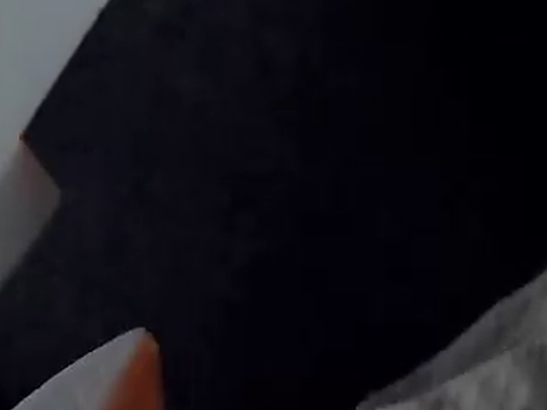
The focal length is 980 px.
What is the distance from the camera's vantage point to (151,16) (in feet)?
1.297

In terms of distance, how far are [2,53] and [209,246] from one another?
0.253m

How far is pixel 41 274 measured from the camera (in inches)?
15.63

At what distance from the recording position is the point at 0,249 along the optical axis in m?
0.167

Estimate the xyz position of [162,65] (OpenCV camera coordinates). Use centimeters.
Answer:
(-4.5, -5.5, 38.0)

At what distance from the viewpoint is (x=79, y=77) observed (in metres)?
0.420

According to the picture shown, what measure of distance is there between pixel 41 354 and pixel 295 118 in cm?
15.0

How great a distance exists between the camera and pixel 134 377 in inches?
5.92

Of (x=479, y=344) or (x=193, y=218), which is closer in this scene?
(x=479, y=344)

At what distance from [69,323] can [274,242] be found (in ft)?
0.361

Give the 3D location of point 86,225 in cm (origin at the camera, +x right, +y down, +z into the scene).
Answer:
(-7.6, 0.8, 38.3)

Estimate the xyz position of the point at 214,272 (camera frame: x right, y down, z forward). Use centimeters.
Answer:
(-2.0, 2.2, 32.5)

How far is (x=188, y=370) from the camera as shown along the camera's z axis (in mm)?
321

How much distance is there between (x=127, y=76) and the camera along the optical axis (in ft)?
1.293

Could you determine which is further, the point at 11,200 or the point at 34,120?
the point at 34,120

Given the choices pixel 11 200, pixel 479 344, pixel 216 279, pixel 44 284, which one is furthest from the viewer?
pixel 44 284

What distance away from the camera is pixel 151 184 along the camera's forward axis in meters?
0.361

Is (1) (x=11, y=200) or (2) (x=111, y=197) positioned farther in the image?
(2) (x=111, y=197)

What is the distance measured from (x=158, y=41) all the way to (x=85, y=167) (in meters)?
0.060

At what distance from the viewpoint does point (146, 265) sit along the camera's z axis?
1.149 ft

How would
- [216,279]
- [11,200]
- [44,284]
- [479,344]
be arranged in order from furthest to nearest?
1. [44,284]
2. [216,279]
3. [479,344]
4. [11,200]

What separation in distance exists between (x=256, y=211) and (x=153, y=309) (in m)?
0.056

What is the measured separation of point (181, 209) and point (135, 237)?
2.6 cm
